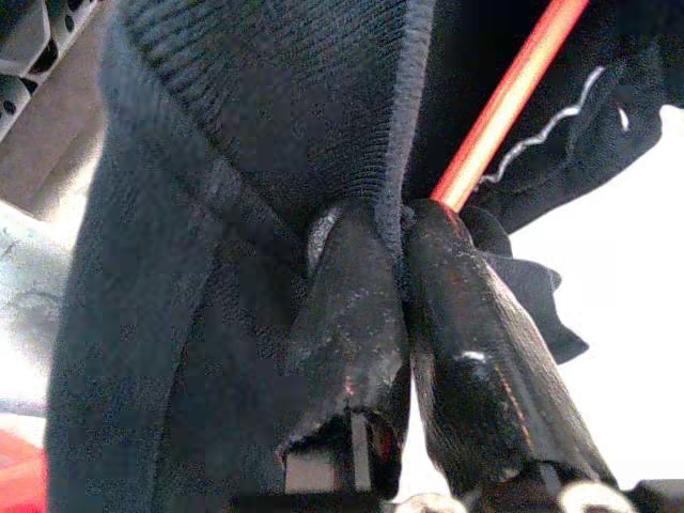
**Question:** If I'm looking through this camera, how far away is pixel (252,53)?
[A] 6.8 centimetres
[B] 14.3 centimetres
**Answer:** [A] 6.8 centimetres

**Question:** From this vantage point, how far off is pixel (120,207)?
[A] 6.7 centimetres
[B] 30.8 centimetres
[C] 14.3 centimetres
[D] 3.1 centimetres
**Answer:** [A] 6.7 centimetres

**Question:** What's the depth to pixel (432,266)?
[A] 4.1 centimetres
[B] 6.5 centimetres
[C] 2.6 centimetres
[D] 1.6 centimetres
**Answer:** [B] 6.5 centimetres

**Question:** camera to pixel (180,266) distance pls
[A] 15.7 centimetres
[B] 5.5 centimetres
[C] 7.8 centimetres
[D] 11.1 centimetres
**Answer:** [C] 7.8 centimetres

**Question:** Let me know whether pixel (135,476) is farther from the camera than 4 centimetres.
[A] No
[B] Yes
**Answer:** [B] Yes

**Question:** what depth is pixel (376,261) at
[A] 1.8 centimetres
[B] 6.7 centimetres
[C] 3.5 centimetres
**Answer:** [B] 6.7 centimetres

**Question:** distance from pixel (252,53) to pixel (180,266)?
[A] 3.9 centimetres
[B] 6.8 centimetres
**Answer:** [A] 3.9 centimetres

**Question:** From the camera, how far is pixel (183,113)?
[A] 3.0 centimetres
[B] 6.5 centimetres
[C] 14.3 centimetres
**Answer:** [B] 6.5 centimetres

